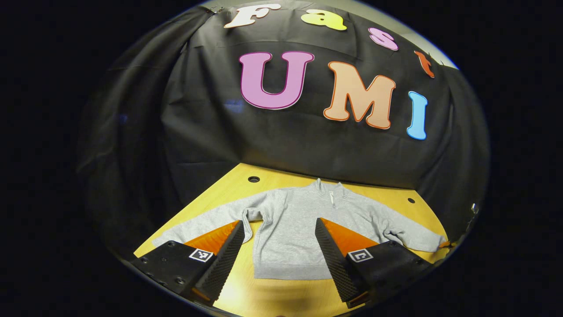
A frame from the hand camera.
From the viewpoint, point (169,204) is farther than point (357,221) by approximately 21.8 cm.
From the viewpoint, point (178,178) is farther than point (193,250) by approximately 58.2 cm.
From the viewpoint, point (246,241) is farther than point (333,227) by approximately 18.4 cm.
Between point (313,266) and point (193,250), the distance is 29.5 cm.
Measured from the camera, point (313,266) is 22.9 cm away.
